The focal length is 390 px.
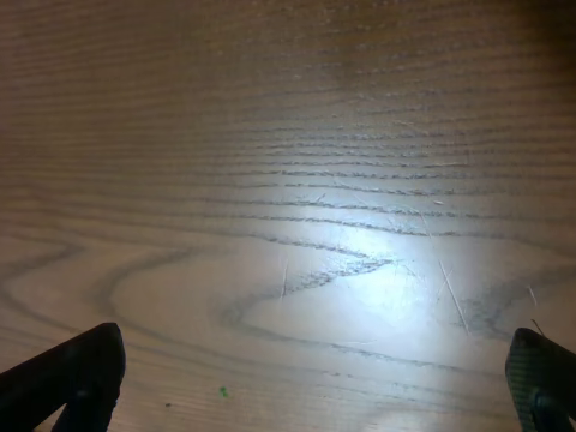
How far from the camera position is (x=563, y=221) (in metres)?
0.155

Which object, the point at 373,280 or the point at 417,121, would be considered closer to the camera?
the point at 417,121

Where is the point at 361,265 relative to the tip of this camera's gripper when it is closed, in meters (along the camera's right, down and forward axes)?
(0.031, -0.009, 0.101)

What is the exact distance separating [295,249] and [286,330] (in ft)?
0.183

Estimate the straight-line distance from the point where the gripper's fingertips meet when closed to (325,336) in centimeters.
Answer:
13.2

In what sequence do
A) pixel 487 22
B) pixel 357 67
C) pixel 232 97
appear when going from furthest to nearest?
pixel 232 97 → pixel 357 67 → pixel 487 22

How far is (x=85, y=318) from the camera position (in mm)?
285

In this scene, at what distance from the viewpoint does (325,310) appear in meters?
0.214

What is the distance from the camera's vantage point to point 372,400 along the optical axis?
22.9cm

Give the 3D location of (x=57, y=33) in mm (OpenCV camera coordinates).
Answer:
(-114, -91, 200)

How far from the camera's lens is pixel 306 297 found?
215 millimetres

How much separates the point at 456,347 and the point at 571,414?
0.134 m

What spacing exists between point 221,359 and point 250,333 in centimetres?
3.5

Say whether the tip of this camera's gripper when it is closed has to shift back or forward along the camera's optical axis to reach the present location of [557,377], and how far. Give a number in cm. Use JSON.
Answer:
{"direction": "back", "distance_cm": 2.2}

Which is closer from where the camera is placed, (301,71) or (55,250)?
(301,71)

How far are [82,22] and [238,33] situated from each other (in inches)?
3.21

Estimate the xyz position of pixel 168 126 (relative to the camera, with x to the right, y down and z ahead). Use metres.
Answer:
(-0.059, -0.045, 0.200)

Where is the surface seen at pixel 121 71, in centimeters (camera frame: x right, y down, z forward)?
(-8.1, -7.1, 19.6)

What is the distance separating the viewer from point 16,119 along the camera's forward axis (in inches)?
9.09

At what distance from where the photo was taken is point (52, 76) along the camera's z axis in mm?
211

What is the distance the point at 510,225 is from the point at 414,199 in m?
0.043

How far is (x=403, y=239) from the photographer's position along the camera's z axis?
182 mm

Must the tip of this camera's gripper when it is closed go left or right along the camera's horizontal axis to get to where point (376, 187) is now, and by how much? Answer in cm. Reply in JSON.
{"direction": "right", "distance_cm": 3.4}

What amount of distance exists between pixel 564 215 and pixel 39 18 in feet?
0.859

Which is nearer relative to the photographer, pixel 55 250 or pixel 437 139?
pixel 437 139

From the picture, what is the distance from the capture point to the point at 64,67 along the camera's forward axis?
20.6 centimetres

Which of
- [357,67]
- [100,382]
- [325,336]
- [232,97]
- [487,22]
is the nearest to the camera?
[100,382]
